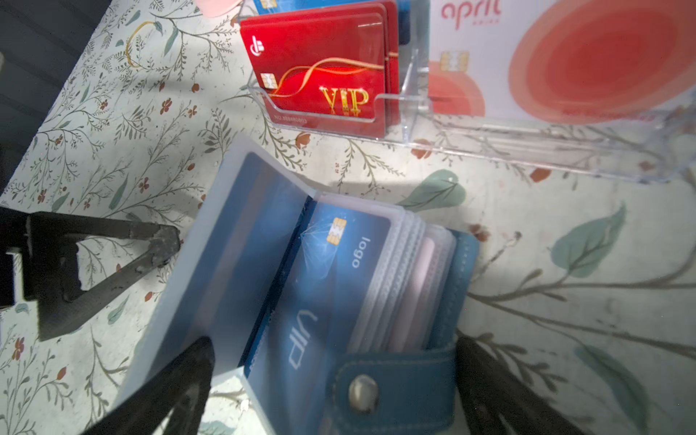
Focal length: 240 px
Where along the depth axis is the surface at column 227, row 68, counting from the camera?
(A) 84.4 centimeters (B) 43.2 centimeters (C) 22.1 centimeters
C
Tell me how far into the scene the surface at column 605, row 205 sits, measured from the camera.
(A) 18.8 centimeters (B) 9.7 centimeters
B
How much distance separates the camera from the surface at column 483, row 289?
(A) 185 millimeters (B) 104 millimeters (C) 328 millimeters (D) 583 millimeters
B
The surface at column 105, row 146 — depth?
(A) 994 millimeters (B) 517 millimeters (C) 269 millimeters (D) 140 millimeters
C
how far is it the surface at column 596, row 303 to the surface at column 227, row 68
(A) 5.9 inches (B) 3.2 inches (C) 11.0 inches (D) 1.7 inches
C
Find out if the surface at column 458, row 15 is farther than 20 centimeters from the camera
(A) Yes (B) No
B
